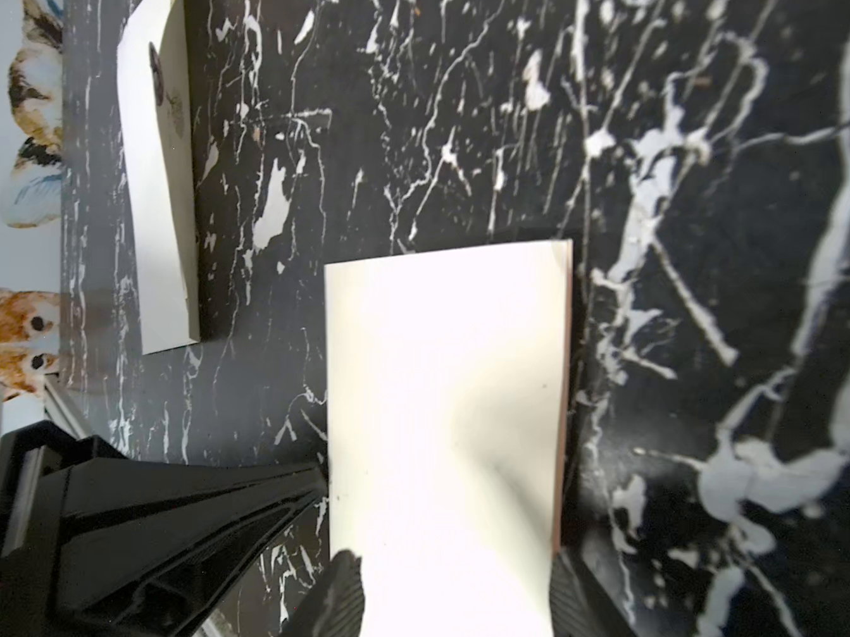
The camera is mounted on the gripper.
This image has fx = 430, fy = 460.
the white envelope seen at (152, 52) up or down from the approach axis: up
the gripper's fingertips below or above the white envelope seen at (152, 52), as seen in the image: below
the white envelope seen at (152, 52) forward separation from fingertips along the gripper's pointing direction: 17 centimeters
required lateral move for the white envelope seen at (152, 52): left
